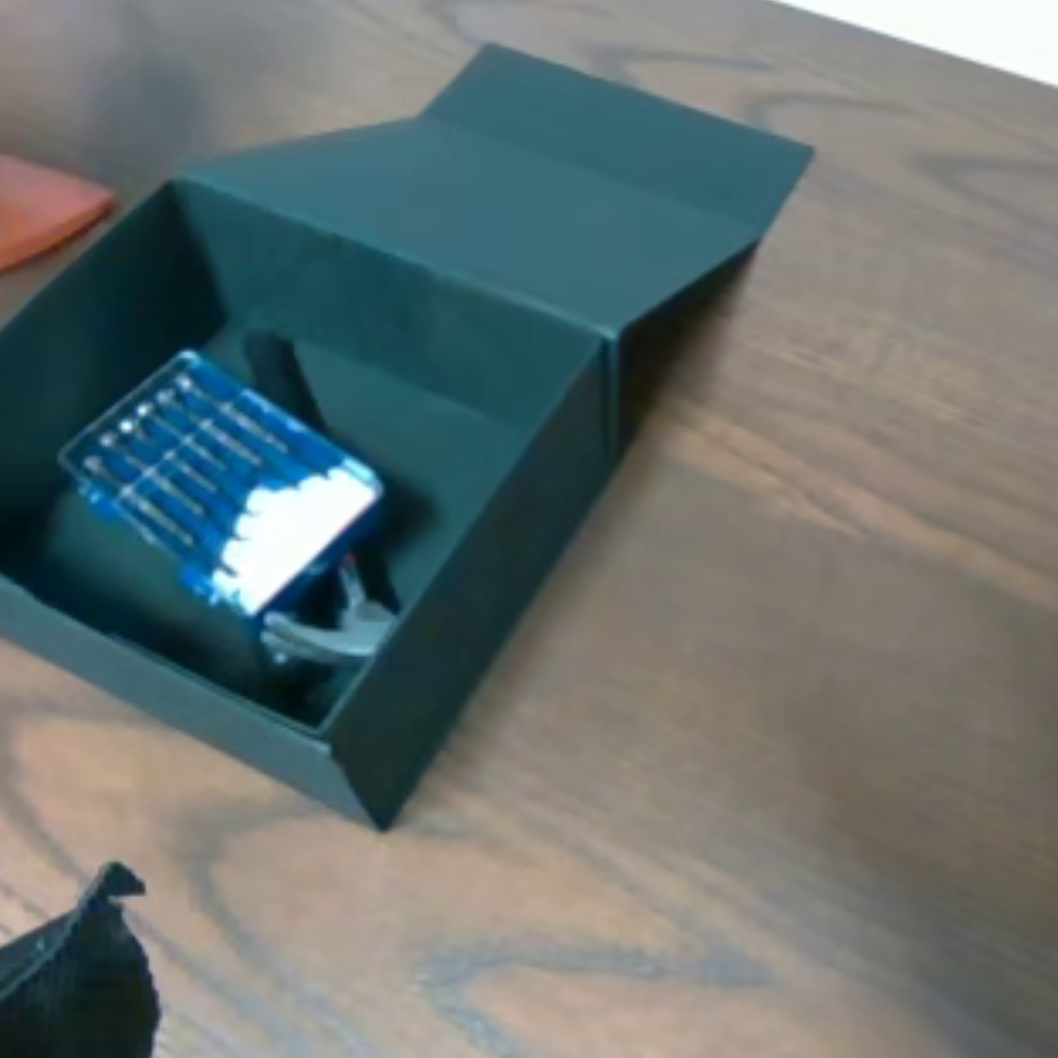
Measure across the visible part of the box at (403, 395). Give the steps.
Actual span ~ 21.6 cm
Opposite edges: (124, 219), (587, 511)
Span in pixels = sqrt((587 - 124)**2 + (511 - 219)**2) = 547 px
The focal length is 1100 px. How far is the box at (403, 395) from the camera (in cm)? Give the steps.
Depth = focal length * actual span / span in pixels = 1100 * 21.6 / 547 = 43.4 cm
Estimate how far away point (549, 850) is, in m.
0.382
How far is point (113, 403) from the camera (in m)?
0.455
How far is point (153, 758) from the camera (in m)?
0.393
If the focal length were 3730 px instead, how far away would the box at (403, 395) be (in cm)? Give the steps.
Depth = focal length * actual span / span in pixels = 3730 * 21.6 / 547 = 147.3 cm
